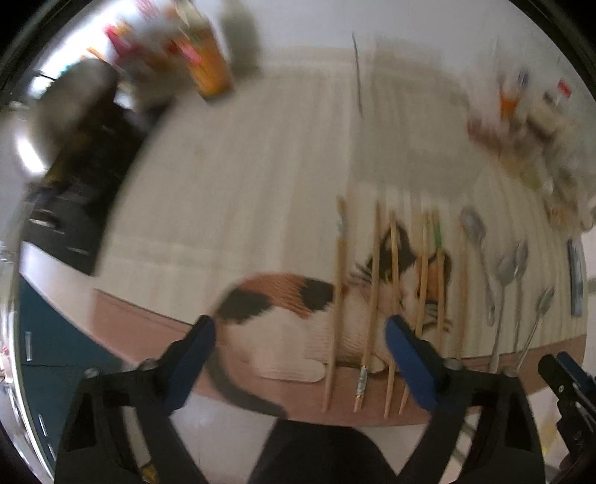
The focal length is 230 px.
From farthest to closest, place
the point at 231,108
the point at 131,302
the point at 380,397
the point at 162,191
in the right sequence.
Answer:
the point at 231,108
the point at 162,191
the point at 131,302
the point at 380,397

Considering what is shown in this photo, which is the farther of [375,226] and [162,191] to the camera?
[162,191]

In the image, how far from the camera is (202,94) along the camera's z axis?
320mm

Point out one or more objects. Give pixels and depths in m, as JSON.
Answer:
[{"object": "chopsticks", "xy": [373, 290], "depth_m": 0.221}]

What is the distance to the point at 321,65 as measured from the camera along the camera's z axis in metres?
0.330

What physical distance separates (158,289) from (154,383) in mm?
209

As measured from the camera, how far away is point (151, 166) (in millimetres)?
298

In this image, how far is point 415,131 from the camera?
28.4cm

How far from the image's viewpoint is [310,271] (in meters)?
0.231

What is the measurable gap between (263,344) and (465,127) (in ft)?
1.558

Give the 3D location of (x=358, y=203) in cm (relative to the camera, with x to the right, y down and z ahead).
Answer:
(6.7, -5.6, 25.1)

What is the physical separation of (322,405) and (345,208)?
212 mm

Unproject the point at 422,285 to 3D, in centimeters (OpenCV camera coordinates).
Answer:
(13.2, 3.4, 21.7)

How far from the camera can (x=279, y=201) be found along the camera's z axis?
0.258 meters

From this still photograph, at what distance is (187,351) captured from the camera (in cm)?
8.0

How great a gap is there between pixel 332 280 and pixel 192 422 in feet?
3.924

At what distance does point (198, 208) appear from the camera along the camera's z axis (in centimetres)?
26.4

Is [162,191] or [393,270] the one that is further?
[162,191]
